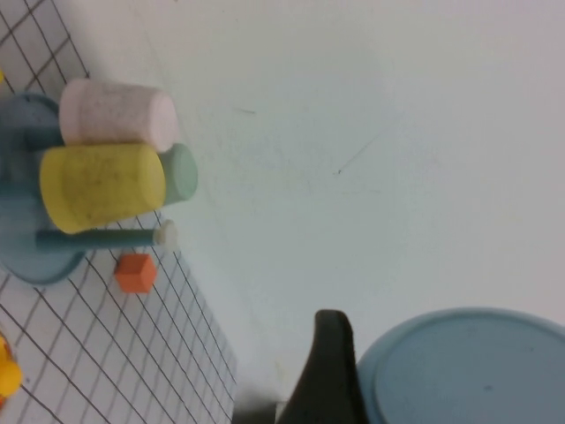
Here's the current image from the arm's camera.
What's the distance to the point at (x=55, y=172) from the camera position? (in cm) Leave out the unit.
48.7

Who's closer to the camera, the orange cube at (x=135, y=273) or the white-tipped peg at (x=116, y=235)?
white-tipped peg

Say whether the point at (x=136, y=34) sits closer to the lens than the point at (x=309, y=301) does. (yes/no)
yes

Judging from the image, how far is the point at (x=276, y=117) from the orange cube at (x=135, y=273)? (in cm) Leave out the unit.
28.3

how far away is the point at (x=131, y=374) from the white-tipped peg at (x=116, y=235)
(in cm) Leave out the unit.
27.6

